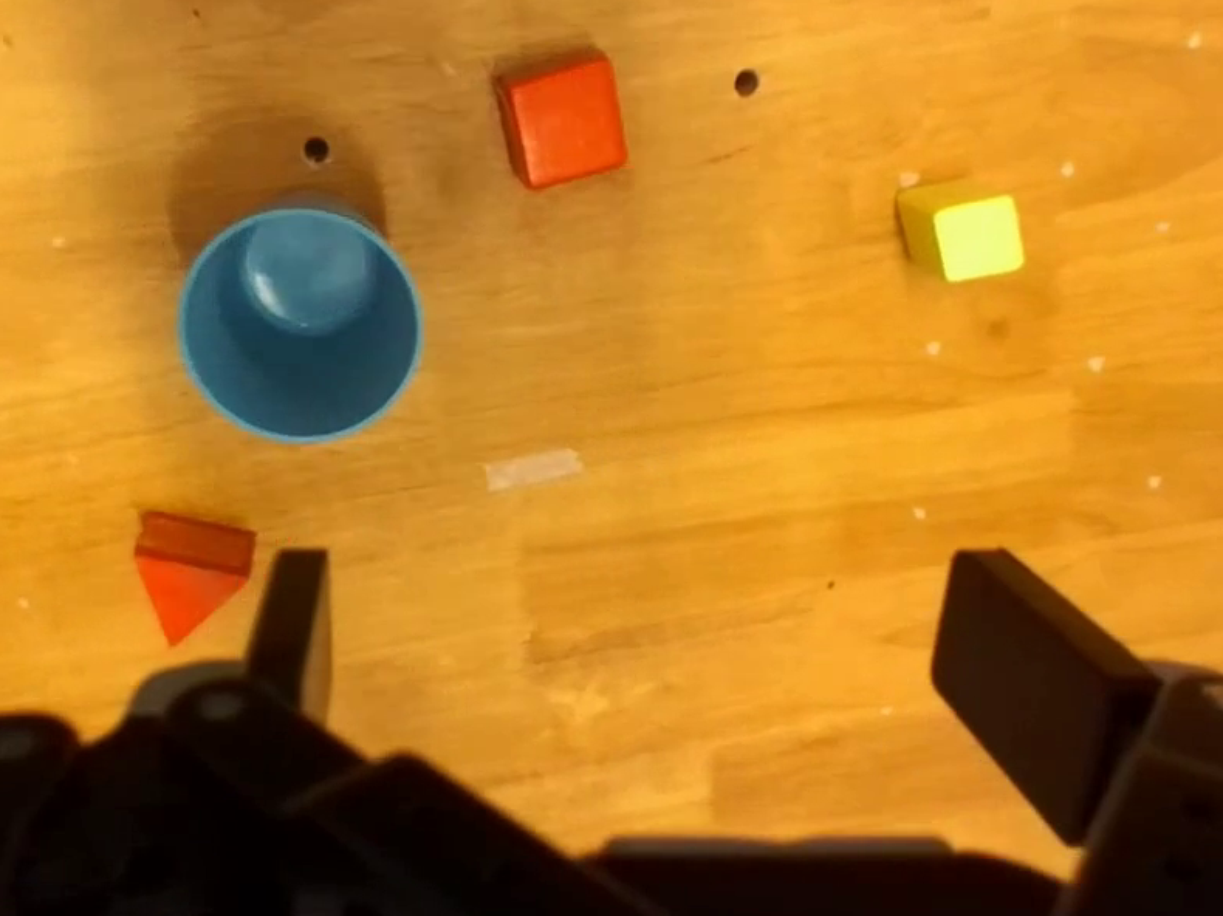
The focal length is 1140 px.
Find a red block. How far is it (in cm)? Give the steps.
Position in the image: (568, 121)
Endpoints: (548, 57), (577, 179)
Apparent span = sqrt((577 - 548)^2 + (179 - 57)^2) = 125 px
True span: about 4.4 cm
Distance = focal length * true span / apparent span = 1140 * 4.4 / 125 = 40.1 cm
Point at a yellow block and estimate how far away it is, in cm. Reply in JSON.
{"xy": [976, 237], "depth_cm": 44.4}
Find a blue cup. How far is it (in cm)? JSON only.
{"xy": [301, 325], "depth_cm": 46.9}
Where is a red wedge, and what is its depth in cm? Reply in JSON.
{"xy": [194, 570], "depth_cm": 48.2}
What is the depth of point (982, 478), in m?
0.526
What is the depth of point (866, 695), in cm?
57.3
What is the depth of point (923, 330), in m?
0.495
